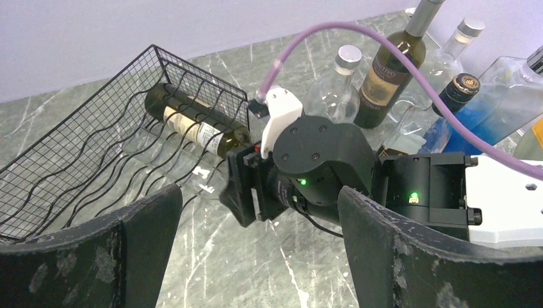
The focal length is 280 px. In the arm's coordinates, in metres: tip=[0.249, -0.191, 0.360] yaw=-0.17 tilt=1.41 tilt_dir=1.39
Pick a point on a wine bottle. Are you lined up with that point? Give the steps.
Wine bottle: pixel (193, 122)
Spot straight below the gripper: (249, 273)
Gap right in the picture ≈ -0.113 m
Gap up in the picture ≈ 0.235 m
Picture right, in the arm's axes = (cos(yaw), sin(yaw)) = (cos(-0.17), sin(-0.17)) = (0.986, -0.169)
Picture up, in the arm's axes = (-sin(yaw), cos(yaw)) = (0.169, 0.986)
Move = gap right × picture right + gap up × picture up = -0.113 × (0.986, -0.169) + 0.235 × (0.169, 0.986) = (-0.072, 0.251) m
Goal = tip + move = (0.249, -0.191) + (-0.072, 0.251) = (0.177, 0.060) m
Distance to move = √((-0.072)² + 0.251²) = 0.261 m
Lined up (within 0.02 m)? 0.261 ≥ 0.02, so no
